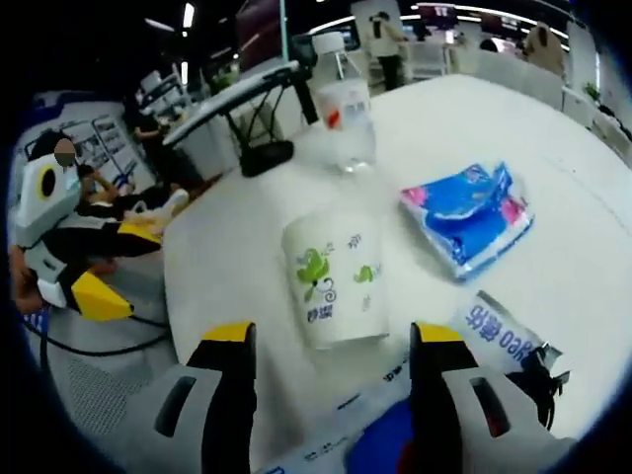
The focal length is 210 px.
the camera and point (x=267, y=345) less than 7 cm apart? no
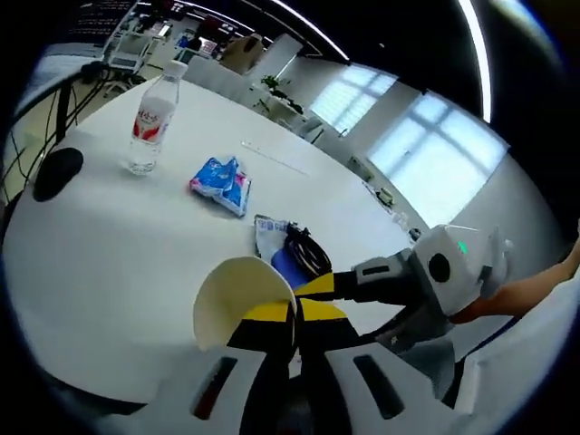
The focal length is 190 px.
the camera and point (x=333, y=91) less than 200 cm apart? no
